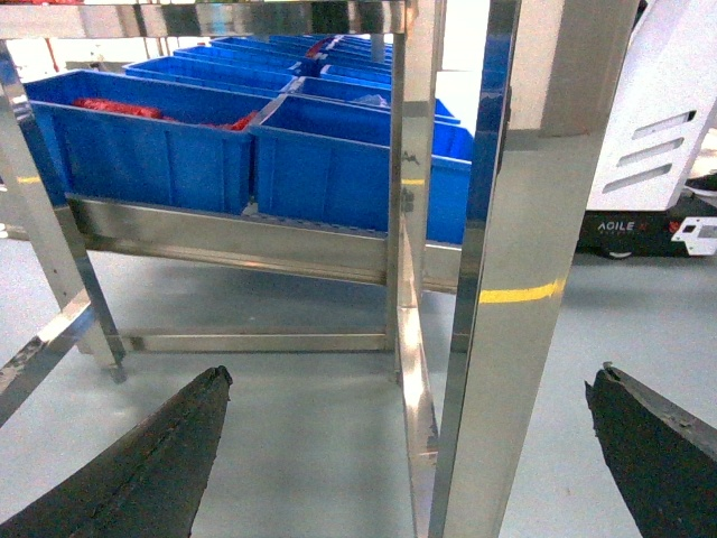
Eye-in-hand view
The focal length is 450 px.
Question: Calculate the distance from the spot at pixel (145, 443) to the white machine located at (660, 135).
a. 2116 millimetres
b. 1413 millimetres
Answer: b. 1413 millimetres

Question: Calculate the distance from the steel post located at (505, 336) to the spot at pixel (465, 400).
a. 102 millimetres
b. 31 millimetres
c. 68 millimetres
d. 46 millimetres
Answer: d. 46 millimetres

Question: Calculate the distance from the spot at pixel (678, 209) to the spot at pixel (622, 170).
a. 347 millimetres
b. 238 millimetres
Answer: b. 238 millimetres

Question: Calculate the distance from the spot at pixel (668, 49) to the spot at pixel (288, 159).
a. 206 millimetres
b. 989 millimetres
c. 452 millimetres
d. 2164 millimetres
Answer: b. 989 millimetres

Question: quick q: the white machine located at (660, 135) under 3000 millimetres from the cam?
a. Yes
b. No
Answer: a. Yes

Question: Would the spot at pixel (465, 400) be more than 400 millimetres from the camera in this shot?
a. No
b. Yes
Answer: a. No

